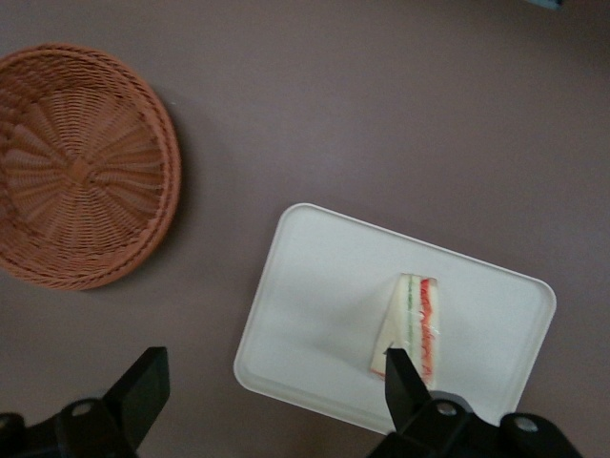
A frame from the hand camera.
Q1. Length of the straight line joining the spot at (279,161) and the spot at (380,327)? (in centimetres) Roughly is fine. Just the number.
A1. 26

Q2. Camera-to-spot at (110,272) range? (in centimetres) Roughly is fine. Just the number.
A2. 45

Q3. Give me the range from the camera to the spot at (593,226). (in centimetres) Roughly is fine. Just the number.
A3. 48

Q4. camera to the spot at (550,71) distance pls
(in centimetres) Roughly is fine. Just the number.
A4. 47

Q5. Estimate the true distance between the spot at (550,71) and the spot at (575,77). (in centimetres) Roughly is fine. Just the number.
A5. 3

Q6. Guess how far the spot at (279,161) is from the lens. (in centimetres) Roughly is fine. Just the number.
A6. 49

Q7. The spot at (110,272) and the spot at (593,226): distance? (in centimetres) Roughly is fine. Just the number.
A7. 62

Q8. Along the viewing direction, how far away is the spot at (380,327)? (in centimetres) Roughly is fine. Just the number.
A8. 50

